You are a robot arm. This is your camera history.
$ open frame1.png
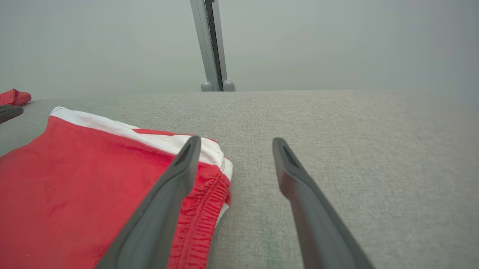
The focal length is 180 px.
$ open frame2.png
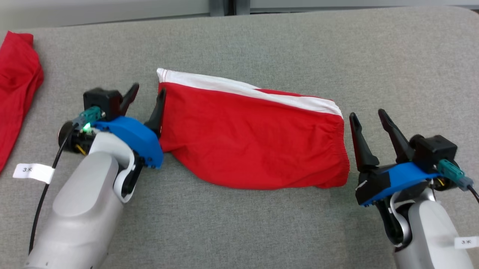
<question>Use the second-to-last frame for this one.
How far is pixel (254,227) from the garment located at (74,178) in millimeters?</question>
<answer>205 mm</answer>
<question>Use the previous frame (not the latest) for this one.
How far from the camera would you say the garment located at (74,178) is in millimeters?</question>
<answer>198 mm</answer>
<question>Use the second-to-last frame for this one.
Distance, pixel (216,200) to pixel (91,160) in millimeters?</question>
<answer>179 mm</answer>
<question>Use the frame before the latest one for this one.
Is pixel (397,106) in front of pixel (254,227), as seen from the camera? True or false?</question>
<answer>false</answer>
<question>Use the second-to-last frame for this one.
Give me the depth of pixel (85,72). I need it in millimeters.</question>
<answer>630 mm</answer>
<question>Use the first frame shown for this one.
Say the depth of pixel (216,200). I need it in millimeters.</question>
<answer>146 mm</answer>
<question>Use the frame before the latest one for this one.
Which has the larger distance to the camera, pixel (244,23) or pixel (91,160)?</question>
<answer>pixel (244,23)</answer>
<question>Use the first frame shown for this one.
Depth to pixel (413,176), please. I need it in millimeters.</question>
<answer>167 mm</answer>
